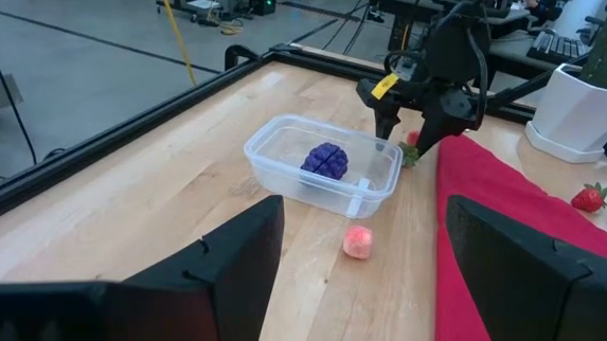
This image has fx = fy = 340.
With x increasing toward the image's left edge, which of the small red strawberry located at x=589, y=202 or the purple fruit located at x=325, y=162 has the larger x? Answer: The purple fruit
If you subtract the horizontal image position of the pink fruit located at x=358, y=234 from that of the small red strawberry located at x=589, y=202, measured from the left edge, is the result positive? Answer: Yes
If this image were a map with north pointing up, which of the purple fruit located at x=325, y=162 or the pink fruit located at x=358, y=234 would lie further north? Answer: The purple fruit
